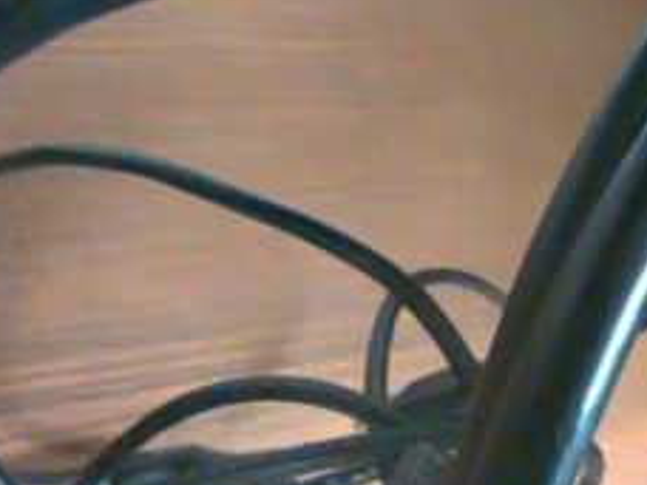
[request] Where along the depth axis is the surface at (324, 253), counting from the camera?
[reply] roughly 462 mm
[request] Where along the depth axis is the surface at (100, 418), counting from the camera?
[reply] roughly 397 mm
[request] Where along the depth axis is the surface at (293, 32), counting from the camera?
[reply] roughly 498 mm
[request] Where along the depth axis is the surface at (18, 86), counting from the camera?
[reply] roughly 425 mm
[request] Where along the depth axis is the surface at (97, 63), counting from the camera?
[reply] roughly 444 mm
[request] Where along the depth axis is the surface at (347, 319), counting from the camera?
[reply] roughly 457 mm
